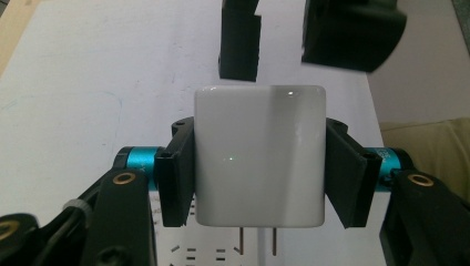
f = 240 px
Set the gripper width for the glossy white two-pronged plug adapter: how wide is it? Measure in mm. 43 mm
